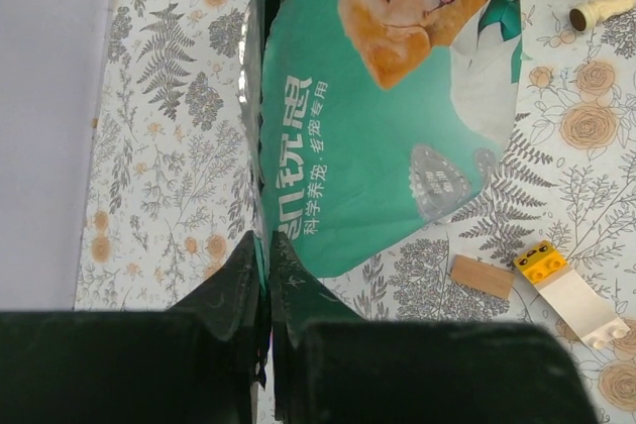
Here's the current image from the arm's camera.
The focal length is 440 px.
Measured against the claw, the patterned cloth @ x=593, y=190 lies right.
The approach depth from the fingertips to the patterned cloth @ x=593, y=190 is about 0.150 m.
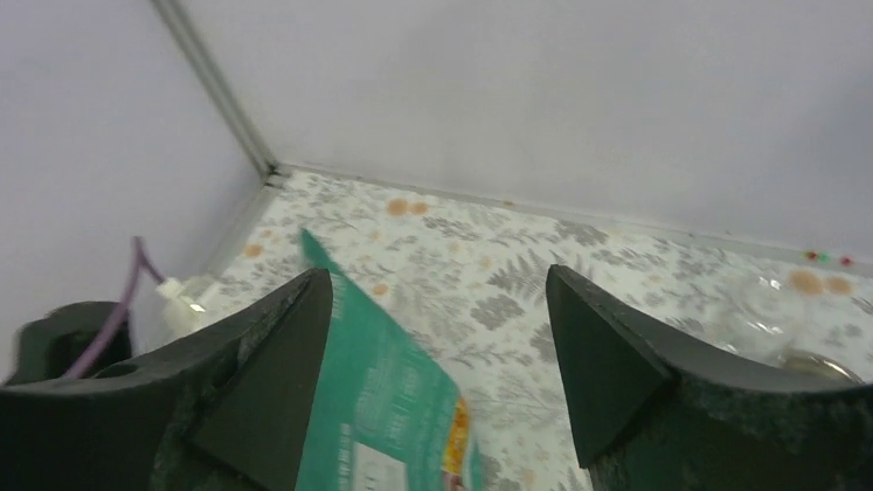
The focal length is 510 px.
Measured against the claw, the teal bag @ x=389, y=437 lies left.
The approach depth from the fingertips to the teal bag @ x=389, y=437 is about 0.040 m.
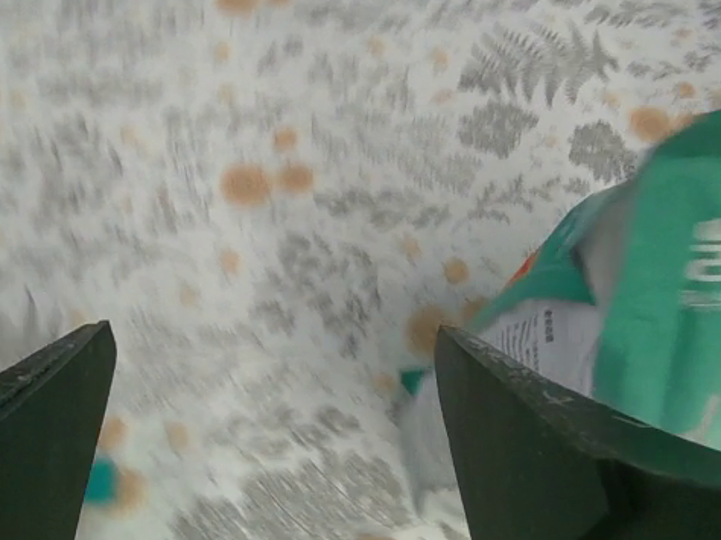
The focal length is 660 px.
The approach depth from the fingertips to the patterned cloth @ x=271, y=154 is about 0.321 m.
